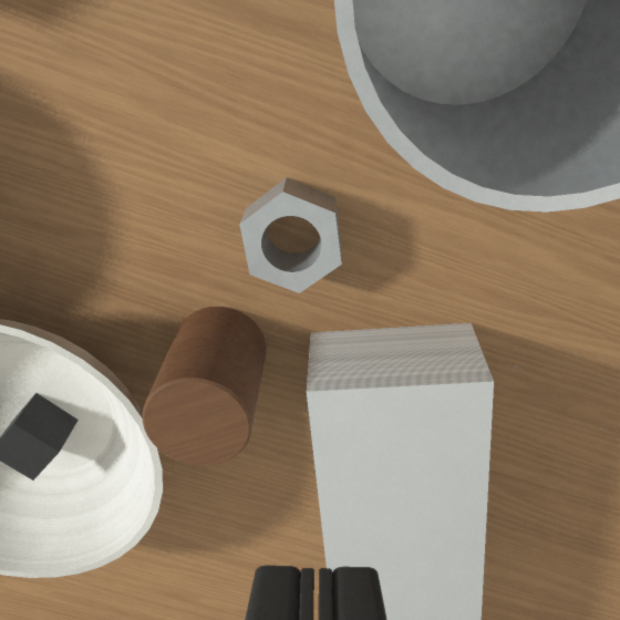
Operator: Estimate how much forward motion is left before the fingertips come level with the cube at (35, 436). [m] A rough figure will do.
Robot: I'd say 0.13 m.
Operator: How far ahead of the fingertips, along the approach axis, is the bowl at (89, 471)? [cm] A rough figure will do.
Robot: Approximately 14 cm.
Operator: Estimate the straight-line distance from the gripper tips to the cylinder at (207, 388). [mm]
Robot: The cylinder at (207, 388) is 108 mm away.
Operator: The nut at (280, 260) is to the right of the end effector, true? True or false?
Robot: False.
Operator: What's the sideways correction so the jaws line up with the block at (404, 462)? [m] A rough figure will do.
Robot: About 0.03 m to the right.
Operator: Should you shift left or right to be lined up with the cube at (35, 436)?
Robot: That's left.
